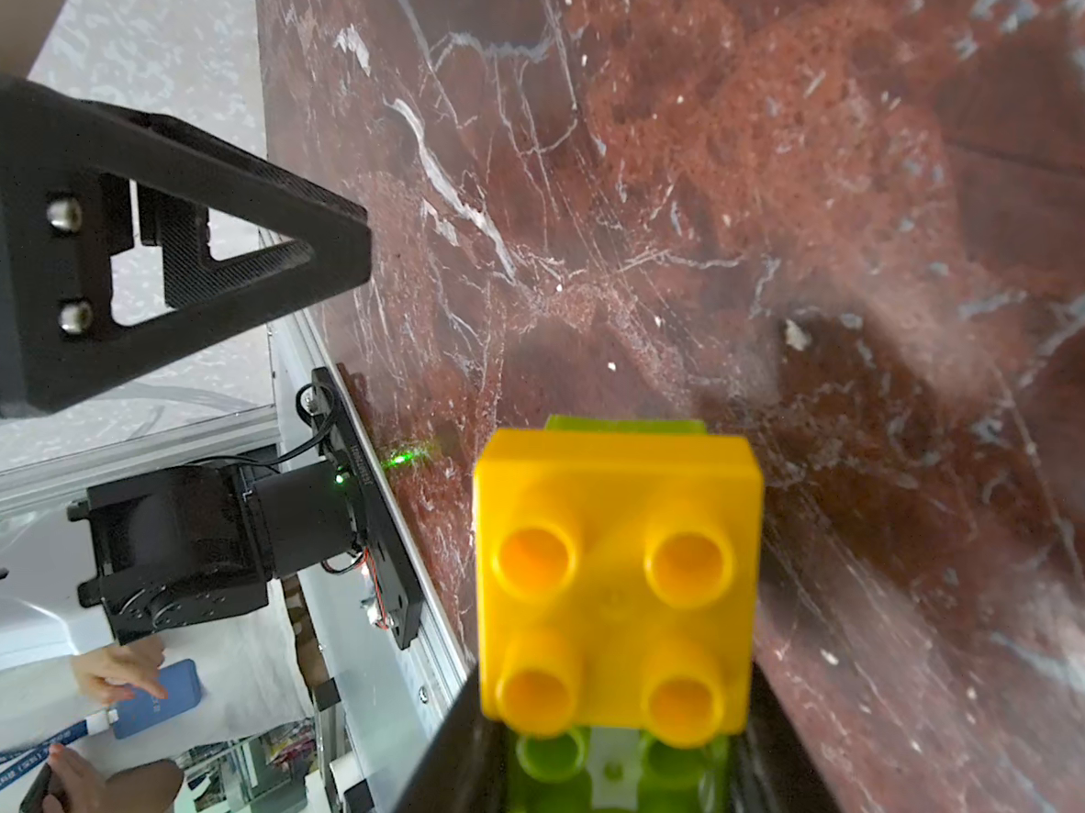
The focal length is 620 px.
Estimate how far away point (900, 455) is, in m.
0.111
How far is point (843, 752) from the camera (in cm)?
13.5
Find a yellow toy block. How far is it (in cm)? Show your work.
Position in the image: (615, 517)
Endpoints: (479, 584), (756, 592)
Apparent span = √((756 − 479)² + (592 − 584)²) = 277 px
Real span ≈ 3.4 cm
Distance from the camera = focal length × real span ÷ apparent span = 620 × 3.4 ÷ 277 = 7.6 cm
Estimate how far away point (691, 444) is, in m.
0.080
